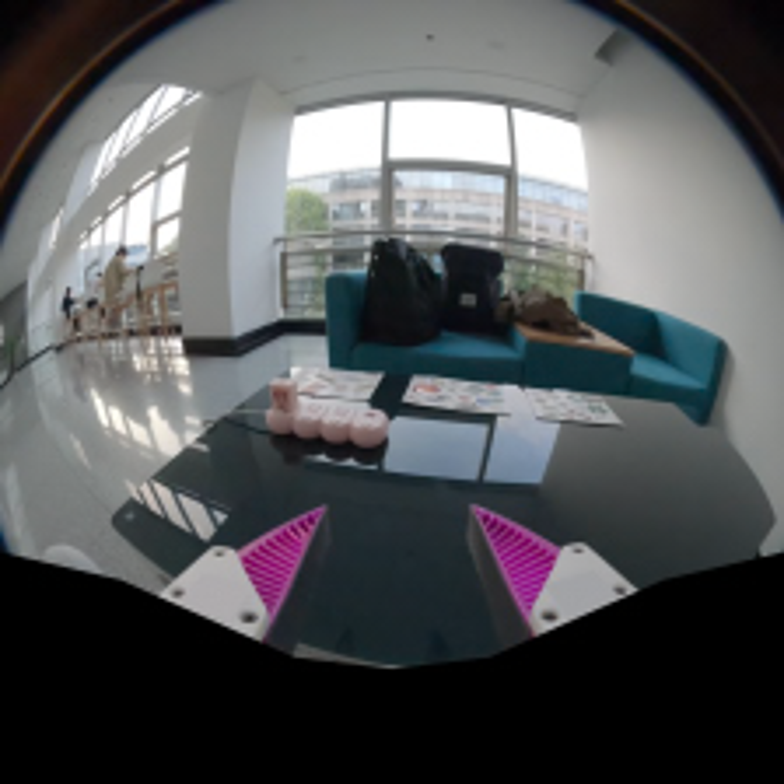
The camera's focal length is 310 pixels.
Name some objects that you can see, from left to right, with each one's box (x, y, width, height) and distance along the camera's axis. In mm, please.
pink caterpillar-shaped object: [266, 378, 122, 70]; 461 mm
printed paper sheet: [290, 368, 92, 31]; 663 mm
teal sofa: [326, 270, 199, 115]; 1003 mm
black backpack: [364, 238, 77, 108]; 996 mm
printed paper sheet: [402, 374, 109, 39]; 634 mm
black backpack: [441, 242, 63, 90]; 1306 mm
brown bag: [497, 287, 95, 49]; 1004 mm
wooden side table: [514, 322, 120, 74]; 899 mm
printed paper sheet: [525, 388, 98, 39]; 567 mm

